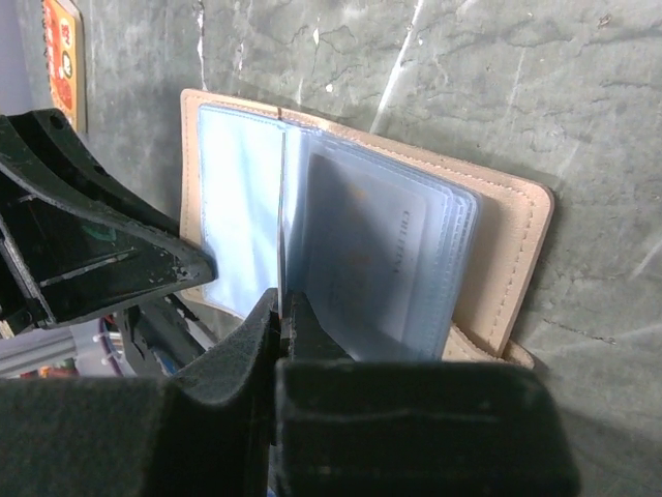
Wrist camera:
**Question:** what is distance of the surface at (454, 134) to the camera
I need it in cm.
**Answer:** 11.8 centimeters

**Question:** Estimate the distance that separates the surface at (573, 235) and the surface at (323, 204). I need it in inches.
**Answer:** 2.8 inches

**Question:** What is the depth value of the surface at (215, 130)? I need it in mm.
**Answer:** 186 millimeters

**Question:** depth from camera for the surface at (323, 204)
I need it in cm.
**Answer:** 14.5 centimeters

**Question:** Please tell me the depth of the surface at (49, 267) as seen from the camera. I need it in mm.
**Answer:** 203 millimeters

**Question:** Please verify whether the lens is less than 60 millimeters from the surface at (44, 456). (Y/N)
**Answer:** Y

